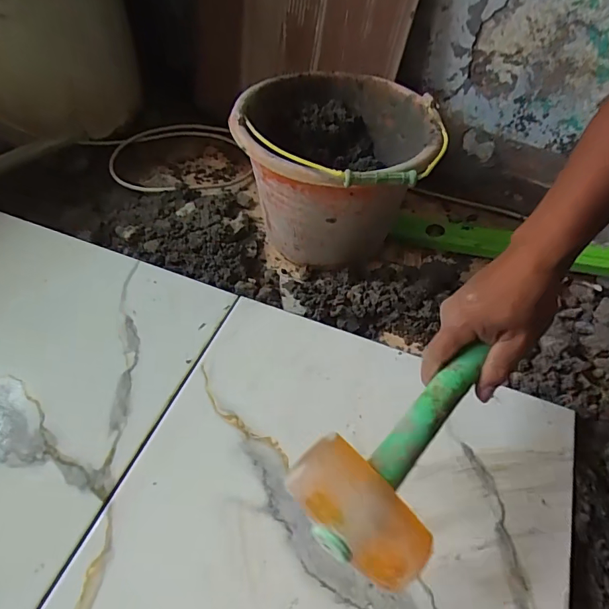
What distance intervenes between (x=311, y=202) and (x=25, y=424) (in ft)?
1.285

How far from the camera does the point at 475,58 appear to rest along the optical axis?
0.644 metres

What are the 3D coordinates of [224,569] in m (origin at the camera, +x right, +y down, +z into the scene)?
(-0.068, 0.224, 0.377)

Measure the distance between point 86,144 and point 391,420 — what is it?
2.341 ft

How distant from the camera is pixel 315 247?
2.045ft

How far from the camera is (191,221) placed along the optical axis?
696mm

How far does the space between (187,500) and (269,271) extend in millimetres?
345

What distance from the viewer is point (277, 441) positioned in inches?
17.61

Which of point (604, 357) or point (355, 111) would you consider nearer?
point (604, 357)

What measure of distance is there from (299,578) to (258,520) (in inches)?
2.28

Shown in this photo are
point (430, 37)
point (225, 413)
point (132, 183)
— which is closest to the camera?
point (225, 413)

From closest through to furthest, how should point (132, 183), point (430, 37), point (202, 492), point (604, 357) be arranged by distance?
point (202, 492), point (604, 357), point (430, 37), point (132, 183)

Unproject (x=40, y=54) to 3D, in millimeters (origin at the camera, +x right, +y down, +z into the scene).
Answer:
(-414, -392, 701)

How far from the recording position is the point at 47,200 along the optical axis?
2.449 ft

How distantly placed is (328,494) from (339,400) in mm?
209

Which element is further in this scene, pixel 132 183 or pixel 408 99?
pixel 132 183

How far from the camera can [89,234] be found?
69.9 cm

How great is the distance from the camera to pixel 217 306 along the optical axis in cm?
55.1

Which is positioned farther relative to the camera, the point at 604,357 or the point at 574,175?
the point at 604,357

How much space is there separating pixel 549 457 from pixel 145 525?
0.392 metres

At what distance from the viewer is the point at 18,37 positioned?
66.4cm

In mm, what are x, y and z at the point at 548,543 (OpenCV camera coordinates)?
(216, 212, 401)

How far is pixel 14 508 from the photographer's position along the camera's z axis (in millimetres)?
403
